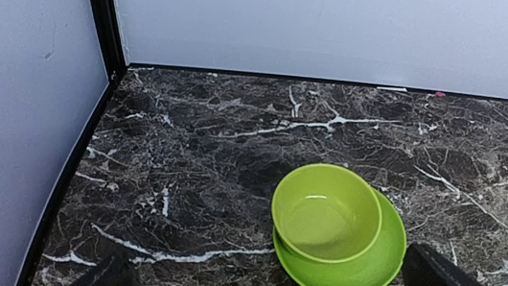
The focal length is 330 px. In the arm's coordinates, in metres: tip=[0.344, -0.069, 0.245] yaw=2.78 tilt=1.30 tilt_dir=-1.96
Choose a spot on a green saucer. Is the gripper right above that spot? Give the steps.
Green saucer: pixel (358, 278)
Going straight down, the gripper lands: below the image
Offset right in the image ≈ 0.117 m
Offset up in the image ≈ 0.071 m
Image right, in the arm's axes = (cos(yaw), sin(yaw)) = (cos(2.78), sin(2.78)) = (-0.935, 0.354)
Image up, in the arm's axes = (-sin(yaw), cos(yaw)) = (-0.354, -0.935)
Move = offset right * image right + offset up * image up = 0.117 * (-0.935, 0.354) + 0.071 * (-0.354, -0.935) = (-0.135, -0.025) m
New position = tip + move = (0.344, -0.069) + (-0.135, -0.025) = (0.209, -0.094) m
Distance to move = sqrt((-0.135)^2 + (-0.025)^2) = 0.137 m
Lined up (within 0.02 m)? 0.137 >= 0.02, so no
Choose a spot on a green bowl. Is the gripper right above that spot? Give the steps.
Green bowl: pixel (326, 209)
Going straight down, the gripper lands: below the image
Offset right in the image ≈ 0.087 m
Offset up in the image ≈ 0.151 m
Image right, in the arm's axes = (cos(yaw), sin(yaw)) = (cos(2.78), sin(2.78)) = (-0.935, 0.354)
Image up, in the arm's axes = (-sin(yaw), cos(yaw)) = (-0.354, -0.935)
Move = offset right * image right + offset up * image up = 0.087 * (-0.935, 0.354) + 0.151 * (-0.354, -0.935) = (-0.135, -0.110) m
New position = tip + move = (0.344, -0.069) + (-0.135, -0.110) = (0.209, -0.179) m
Distance to move = sqrt((-0.135)^2 + (-0.110)^2) = 0.174 m
Lined up (within 0.02 m)? 0.174 >= 0.02, so no
